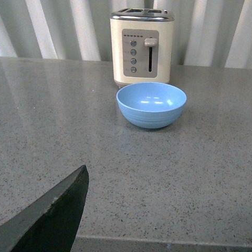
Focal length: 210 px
(1) What is the current distance between the fingertips and the blue bowl at x=151, y=104?
Solution: Distance is 36.7 centimeters.
